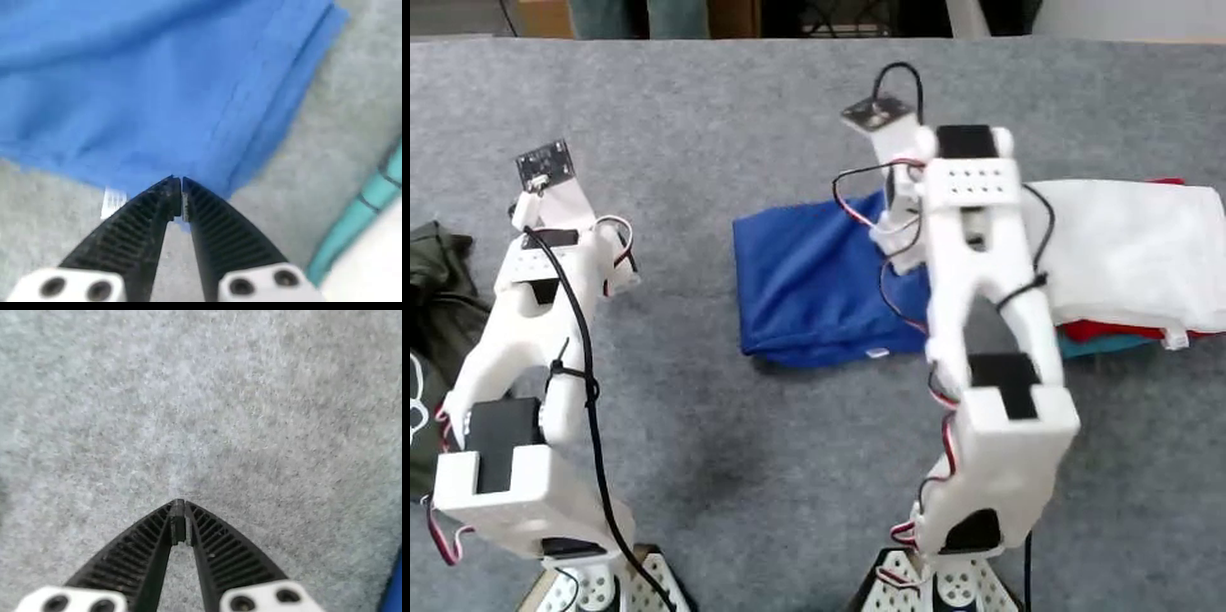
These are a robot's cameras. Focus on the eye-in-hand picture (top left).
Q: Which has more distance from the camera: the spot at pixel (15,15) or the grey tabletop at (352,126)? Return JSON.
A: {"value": "grey tabletop at (352,126)"}
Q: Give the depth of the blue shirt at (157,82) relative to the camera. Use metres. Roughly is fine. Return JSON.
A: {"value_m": 0.16}
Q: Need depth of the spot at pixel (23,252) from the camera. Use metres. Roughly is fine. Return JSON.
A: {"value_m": 0.22}
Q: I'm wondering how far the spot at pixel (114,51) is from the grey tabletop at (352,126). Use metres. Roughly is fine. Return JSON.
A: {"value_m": 0.15}
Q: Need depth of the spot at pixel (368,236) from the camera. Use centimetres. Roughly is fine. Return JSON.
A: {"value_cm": 17}
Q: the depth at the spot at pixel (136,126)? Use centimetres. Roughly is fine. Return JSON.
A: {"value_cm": 17}
